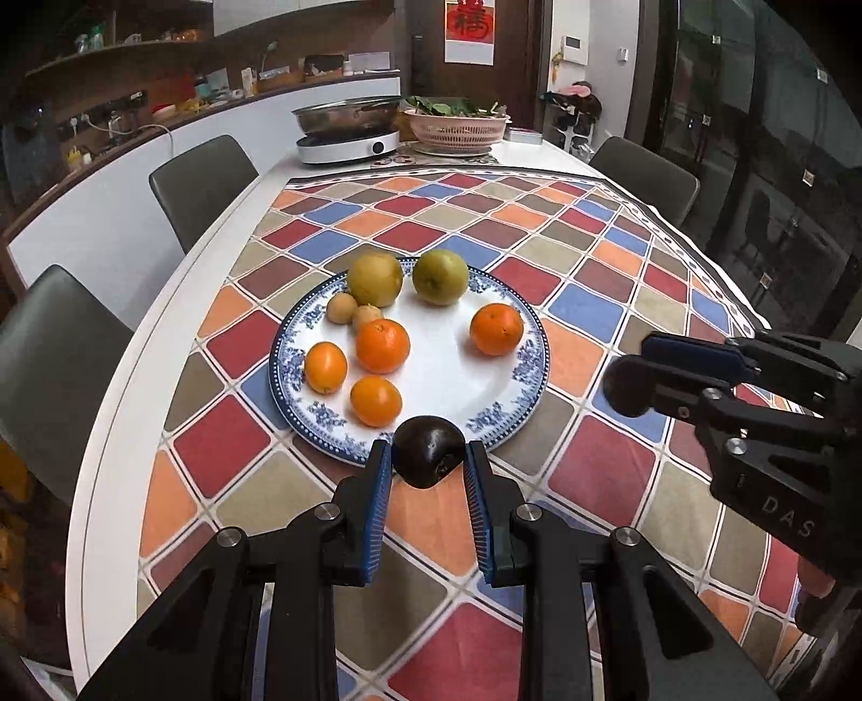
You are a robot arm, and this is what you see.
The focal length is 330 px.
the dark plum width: 28 mm
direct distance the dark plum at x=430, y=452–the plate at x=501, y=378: 135 mm
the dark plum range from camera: 116 mm
